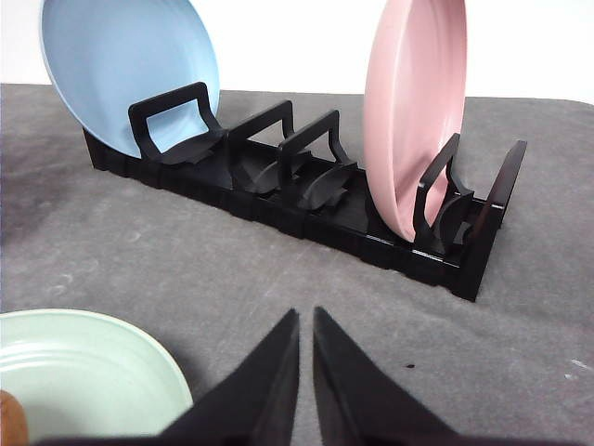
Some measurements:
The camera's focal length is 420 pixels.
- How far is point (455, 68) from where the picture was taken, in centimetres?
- 37.8 centimetres.
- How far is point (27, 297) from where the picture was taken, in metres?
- 0.291 metres.
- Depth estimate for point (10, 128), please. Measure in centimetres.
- 53.9 centimetres.
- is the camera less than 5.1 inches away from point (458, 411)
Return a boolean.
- False
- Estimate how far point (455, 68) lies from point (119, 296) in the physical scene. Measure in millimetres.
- 336 millimetres.
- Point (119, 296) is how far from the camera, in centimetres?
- 29.5 centimetres.
